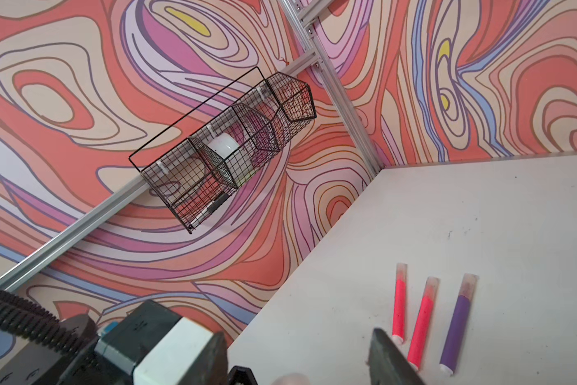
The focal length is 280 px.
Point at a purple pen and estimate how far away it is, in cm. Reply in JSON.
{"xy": [453, 343], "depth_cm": 33.4}
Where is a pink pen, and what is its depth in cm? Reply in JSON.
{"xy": [431, 286], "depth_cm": 41.4}
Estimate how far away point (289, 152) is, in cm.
75.6
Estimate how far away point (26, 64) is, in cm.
50.2
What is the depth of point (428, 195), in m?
0.607
